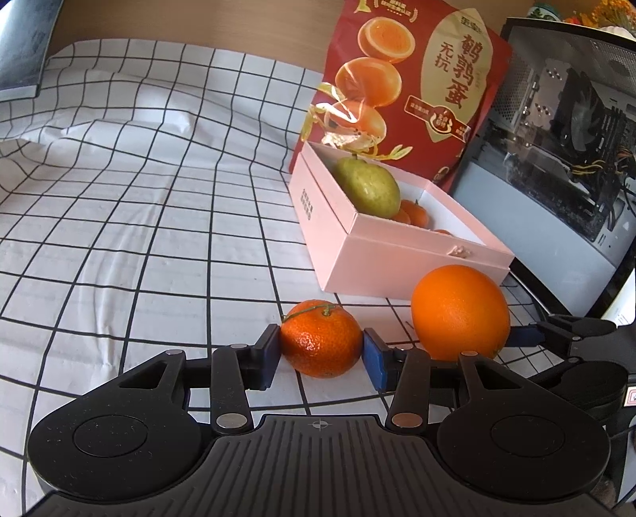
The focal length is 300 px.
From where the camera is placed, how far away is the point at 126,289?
0.522 ft

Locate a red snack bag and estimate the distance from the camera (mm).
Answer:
(417, 79), 334 mm

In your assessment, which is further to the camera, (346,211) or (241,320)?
(346,211)

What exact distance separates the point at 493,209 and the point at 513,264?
0.322ft

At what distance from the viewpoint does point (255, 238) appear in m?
0.257

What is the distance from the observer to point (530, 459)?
39 mm

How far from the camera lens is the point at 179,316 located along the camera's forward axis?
0.160 metres

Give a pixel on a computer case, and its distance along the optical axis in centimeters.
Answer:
(556, 139), 30.2 centimeters

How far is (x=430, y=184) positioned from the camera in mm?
403

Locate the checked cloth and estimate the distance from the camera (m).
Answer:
(139, 218), 0.222 m

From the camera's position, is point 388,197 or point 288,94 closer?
point 388,197

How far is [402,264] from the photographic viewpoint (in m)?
0.223

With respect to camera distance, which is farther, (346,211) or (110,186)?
(110,186)

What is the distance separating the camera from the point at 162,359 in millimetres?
81

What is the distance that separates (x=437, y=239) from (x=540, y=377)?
13.1cm

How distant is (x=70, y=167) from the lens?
0.251 metres

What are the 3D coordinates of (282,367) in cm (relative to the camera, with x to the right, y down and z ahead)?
(-2.0, 5.9, 15.7)

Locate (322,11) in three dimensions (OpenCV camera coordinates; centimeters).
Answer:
(0.5, -38.1, 33.5)

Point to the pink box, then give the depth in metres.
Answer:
(397, 259), 0.219 metres

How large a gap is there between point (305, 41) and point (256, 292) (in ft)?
1.282

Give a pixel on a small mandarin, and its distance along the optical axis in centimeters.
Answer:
(321, 343), 13.1 centimeters

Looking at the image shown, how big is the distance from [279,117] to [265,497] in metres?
0.469
